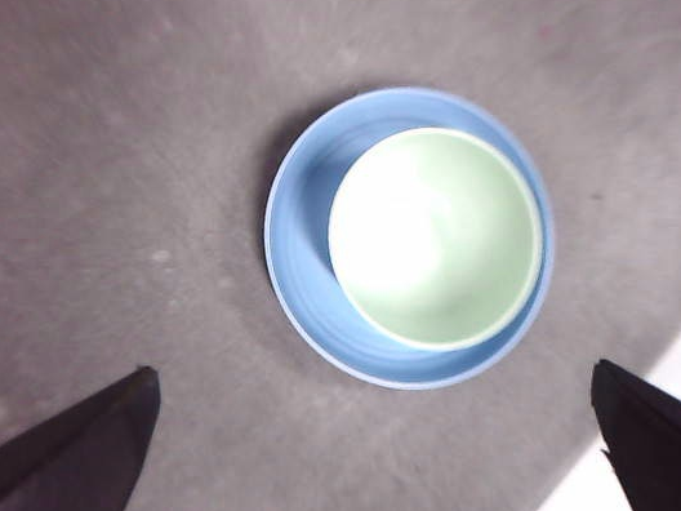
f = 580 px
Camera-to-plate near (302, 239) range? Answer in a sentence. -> The estimated depth of the plate near (302, 239) from the camera is 0.390 meters.
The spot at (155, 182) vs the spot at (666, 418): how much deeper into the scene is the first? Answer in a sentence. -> From the viewpoint, the spot at (155, 182) is farther than the spot at (666, 418) by approximately 0.288 meters.
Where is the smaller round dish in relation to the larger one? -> Inside the larger one
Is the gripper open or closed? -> The gripper is open.
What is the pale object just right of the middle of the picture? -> A light green bowl
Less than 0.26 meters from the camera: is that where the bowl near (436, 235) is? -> No.
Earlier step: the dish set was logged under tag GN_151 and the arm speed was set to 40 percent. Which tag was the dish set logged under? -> The dish set was logged under tag GN_151.
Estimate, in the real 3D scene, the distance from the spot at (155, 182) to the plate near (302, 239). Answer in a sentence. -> The distance of the spot at (155, 182) from the plate near (302, 239) is about 0.099 meters.
